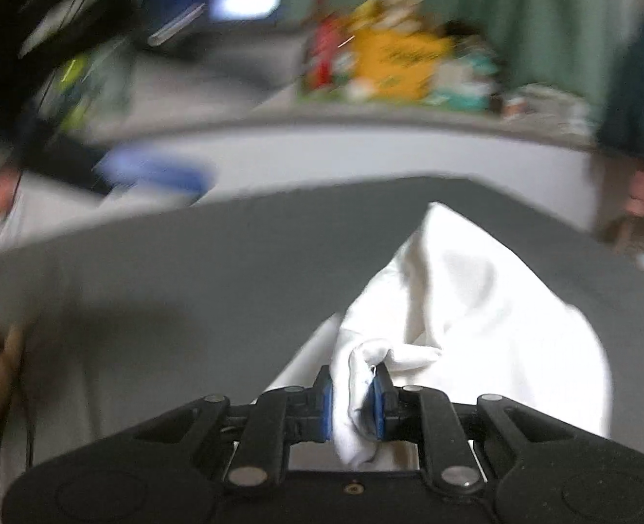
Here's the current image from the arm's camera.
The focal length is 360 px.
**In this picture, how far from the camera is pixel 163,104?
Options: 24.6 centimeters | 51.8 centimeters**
51.8 centimeters

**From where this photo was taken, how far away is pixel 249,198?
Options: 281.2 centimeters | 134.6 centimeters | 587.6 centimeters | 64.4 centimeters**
64.4 centimeters

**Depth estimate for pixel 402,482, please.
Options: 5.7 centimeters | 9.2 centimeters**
5.7 centimeters

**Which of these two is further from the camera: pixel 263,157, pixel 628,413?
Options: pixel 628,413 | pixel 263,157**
pixel 263,157

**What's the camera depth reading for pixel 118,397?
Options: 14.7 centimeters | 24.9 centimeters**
24.9 centimeters

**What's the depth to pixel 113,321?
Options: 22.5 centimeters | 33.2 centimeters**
33.2 centimeters

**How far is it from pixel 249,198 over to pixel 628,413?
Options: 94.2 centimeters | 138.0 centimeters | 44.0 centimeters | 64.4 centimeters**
64.4 centimeters

